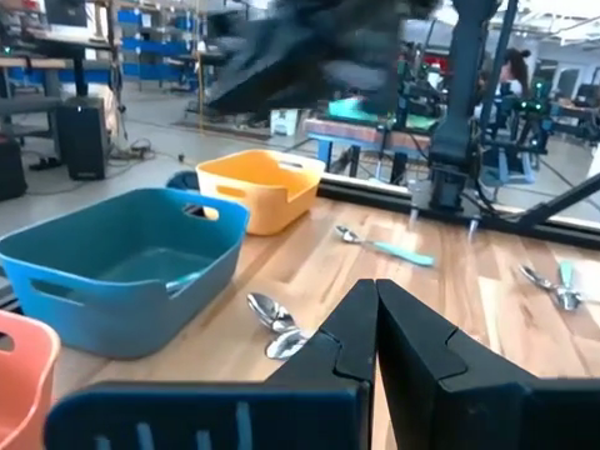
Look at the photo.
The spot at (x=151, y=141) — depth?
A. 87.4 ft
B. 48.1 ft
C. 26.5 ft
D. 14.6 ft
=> D. 14.6 ft
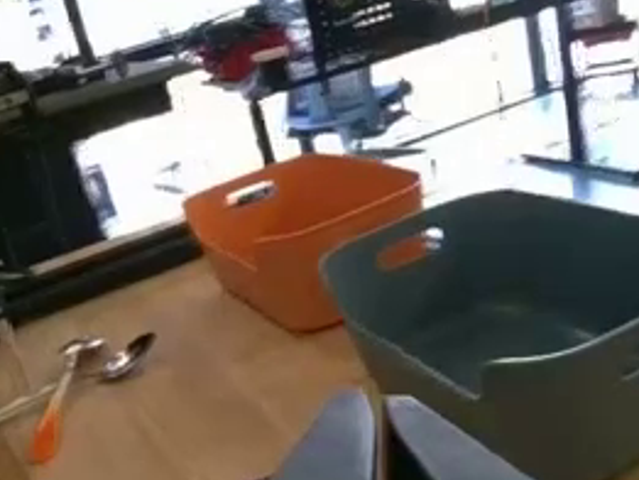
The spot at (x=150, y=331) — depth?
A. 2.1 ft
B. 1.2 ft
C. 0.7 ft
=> A. 2.1 ft
